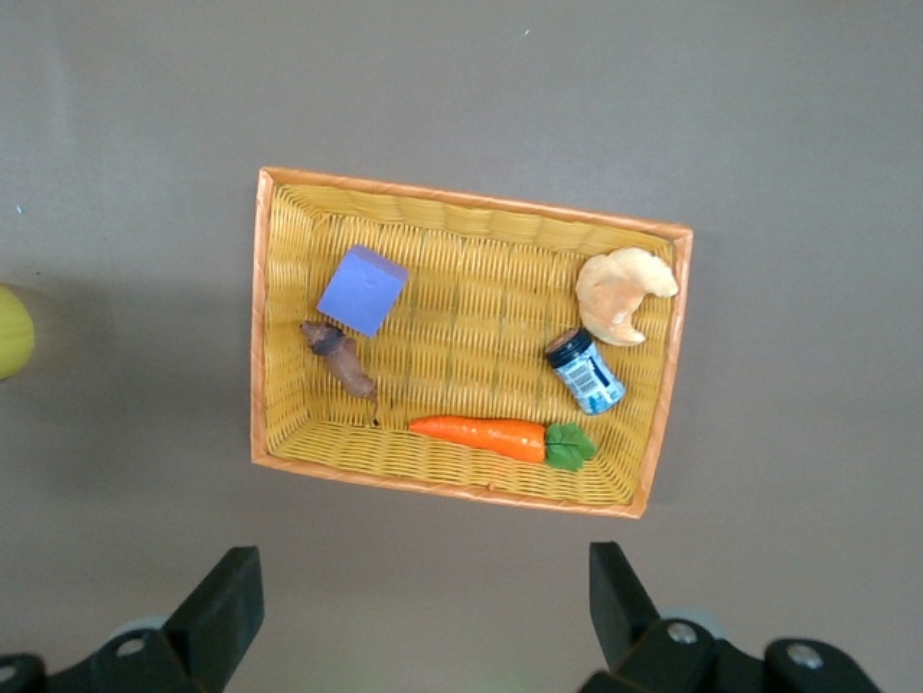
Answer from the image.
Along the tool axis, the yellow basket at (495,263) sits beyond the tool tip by 16.2 in.
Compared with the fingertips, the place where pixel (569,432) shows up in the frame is higher.
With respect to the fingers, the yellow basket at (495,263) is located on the right.
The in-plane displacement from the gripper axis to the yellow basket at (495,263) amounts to 1.8 in to the right and 3.9 in up.
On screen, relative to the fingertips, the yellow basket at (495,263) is higher.
